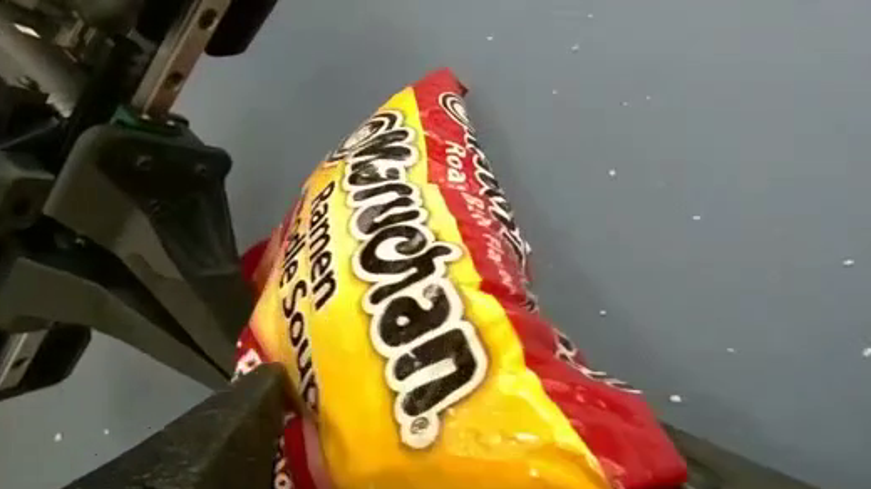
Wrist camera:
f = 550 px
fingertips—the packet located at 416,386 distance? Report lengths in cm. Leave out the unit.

2.1

